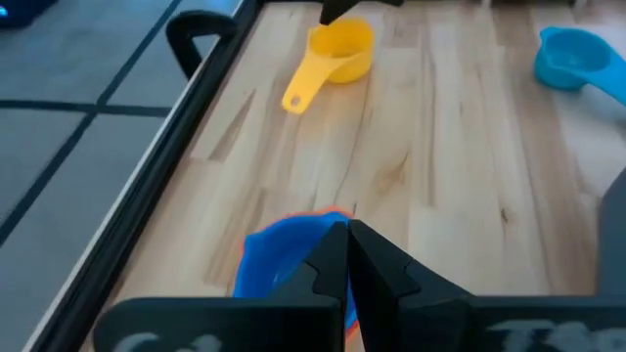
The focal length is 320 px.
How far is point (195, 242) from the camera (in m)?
0.270
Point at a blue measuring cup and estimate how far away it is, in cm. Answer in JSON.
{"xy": [577, 62], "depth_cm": 32.5}
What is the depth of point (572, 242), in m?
0.238
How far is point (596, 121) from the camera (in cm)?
30.2
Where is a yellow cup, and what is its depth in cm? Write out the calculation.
Position in the image: (339, 43)
Opposite edges: (291, 79), (372, 30)
Span in pixels = √((372 - 291)² + (79 - 30)²) = 95 px
True span ≈ 11.0 cm
Distance = focal length · true span / span in pixels = 320 · 11.0 / 95 = 37.1 cm
